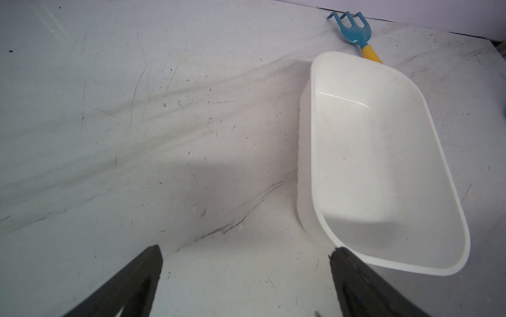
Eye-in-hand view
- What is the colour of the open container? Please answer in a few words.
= White
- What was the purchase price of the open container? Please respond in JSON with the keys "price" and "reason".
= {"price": null, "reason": "The purchase price of the container cannot be determined from the photo."}
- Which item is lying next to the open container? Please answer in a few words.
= A small fork-like tool
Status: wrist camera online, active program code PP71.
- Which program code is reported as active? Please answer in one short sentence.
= The active program code is PP71.
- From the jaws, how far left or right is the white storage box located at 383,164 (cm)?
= right by 20.1
